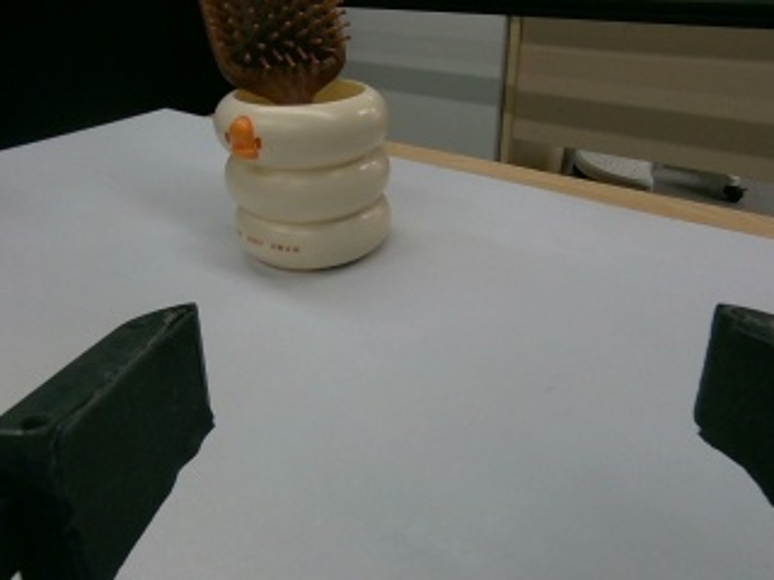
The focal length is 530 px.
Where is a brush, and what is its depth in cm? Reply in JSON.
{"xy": [276, 39], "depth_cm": 30.2}
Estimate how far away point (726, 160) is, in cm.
127.4
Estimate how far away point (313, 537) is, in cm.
18.0
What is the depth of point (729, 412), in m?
0.085
